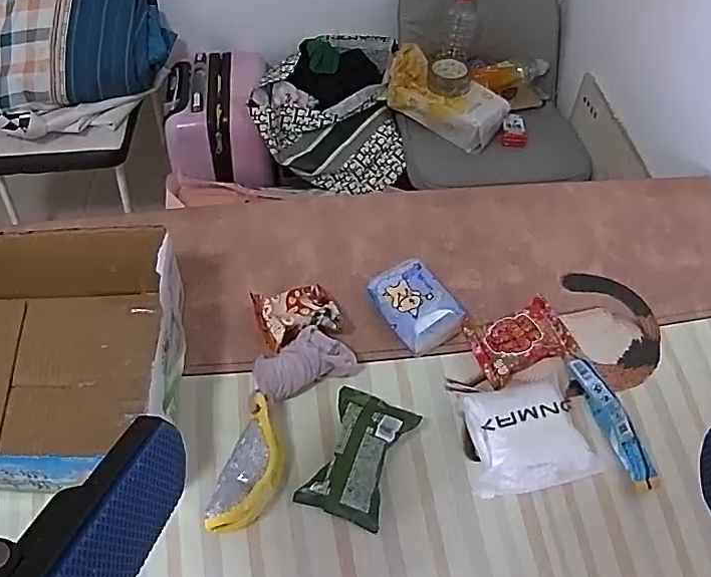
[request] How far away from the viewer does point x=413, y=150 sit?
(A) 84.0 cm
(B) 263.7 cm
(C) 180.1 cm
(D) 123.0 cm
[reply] (D)
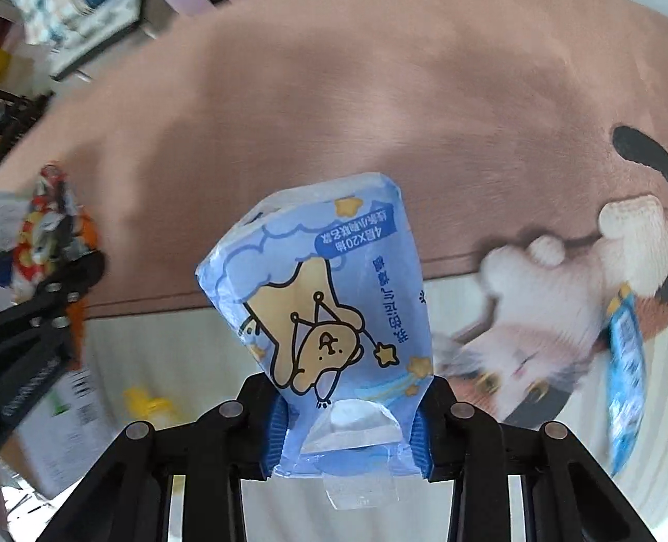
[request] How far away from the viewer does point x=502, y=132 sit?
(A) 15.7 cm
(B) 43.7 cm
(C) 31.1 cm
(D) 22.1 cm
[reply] (A)
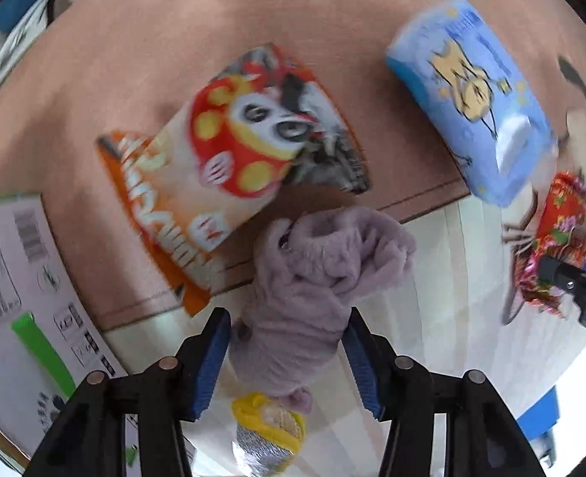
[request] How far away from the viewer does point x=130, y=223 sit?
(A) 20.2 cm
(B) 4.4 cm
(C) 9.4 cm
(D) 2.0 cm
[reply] (C)
